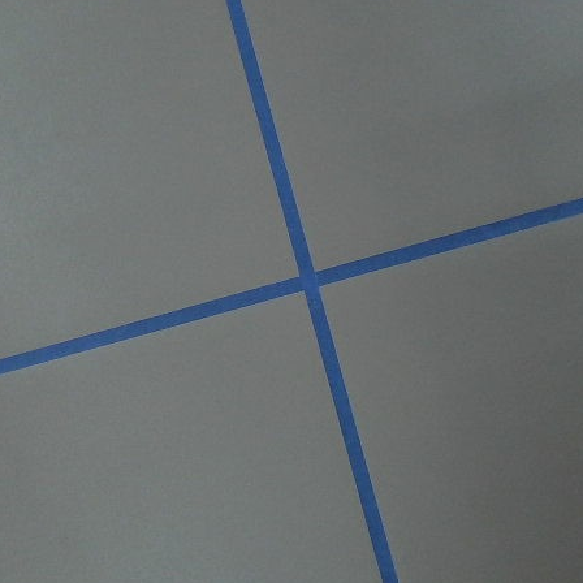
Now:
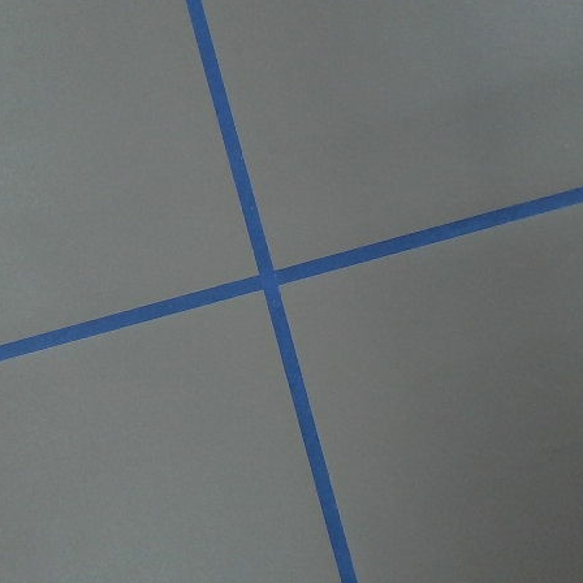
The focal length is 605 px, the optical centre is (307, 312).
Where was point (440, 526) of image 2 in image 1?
[481, 526]
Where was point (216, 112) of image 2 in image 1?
[258, 117]
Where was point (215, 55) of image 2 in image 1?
[256, 61]
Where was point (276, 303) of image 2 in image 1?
[317, 304]
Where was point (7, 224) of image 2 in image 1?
[57, 228]
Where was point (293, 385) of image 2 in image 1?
[334, 385]
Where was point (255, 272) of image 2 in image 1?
[296, 274]
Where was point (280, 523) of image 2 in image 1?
[321, 521]
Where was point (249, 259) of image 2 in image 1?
[290, 261]
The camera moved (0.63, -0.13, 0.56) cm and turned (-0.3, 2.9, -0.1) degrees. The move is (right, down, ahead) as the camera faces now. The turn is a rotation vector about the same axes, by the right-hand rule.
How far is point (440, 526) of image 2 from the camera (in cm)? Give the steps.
Same point in image 1: (481, 526)
Lens distortion: small
Without the rotation = (481, 526) rotated by (0.3, -2.9, 0.1) degrees = (448, 520)
Shift in x = 448 - 440 = 8 px, too small to triangulate
Depth by eye ≈ 38.7 cm
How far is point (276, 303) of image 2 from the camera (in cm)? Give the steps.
Same point in image 1: (317, 304)
Lens distortion: small
Without the rotation = (317, 304) rotated by (0.3, -2.9, 0.1) degrees = (286, 301)
Shift in x = 286 - 276 = 10 px
Pixels from centre = 286 - 307 = -21 px
Depth = (focal length × move right - pixels from centre × move ahead) / shift = (605 × 0.63 - (-21) × 0.56) / 10 = (381.15 - (-11.76)) / 10 = 392.91 / 10 = 39.3 cm
